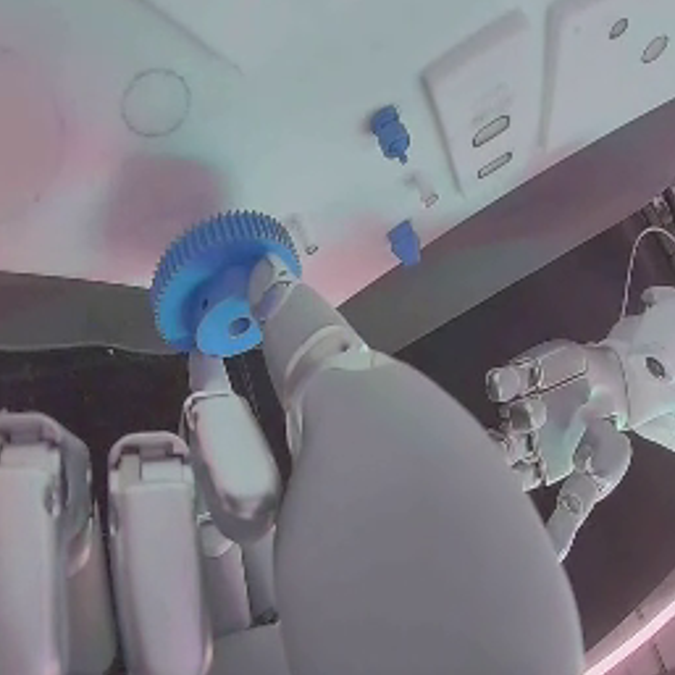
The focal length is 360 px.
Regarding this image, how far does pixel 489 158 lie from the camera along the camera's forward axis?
0.208 metres

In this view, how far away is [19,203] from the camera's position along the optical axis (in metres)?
0.095

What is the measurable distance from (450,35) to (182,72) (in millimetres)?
104

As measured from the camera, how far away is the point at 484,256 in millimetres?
415

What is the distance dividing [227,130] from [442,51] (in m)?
0.093

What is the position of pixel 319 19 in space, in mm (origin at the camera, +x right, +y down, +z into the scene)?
(-5, -86, 104)

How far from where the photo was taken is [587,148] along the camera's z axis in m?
0.251

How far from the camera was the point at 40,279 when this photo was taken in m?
0.132

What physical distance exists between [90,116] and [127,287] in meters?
0.100

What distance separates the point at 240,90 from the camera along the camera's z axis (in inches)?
4.54

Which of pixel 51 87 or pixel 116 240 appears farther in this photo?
pixel 116 240

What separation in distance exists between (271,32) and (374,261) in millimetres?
220

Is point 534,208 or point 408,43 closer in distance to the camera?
point 408,43

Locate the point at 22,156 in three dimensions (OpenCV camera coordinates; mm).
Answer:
(-101, -53, 84)

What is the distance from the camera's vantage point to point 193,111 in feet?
0.369

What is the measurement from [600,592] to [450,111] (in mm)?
1358

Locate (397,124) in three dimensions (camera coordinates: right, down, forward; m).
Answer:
(0.028, -0.079, 0.154)

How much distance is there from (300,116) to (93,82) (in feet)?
0.264

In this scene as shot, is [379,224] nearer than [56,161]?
No

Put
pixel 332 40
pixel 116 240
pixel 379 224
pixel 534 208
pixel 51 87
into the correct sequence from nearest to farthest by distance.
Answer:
pixel 51 87
pixel 332 40
pixel 116 240
pixel 379 224
pixel 534 208

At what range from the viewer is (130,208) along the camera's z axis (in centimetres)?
13.3

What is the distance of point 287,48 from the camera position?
109mm

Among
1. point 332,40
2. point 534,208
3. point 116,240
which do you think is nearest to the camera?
point 332,40
